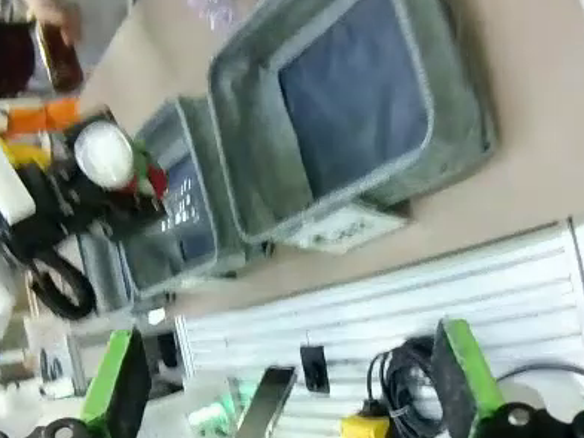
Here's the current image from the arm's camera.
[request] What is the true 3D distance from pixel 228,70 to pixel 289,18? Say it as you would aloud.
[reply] one hundred five millimetres
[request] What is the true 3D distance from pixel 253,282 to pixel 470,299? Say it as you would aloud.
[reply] two hundred eighty-eight millimetres
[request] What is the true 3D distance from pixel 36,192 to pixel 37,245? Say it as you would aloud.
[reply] forty-five millimetres
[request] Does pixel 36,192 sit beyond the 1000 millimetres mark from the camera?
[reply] no
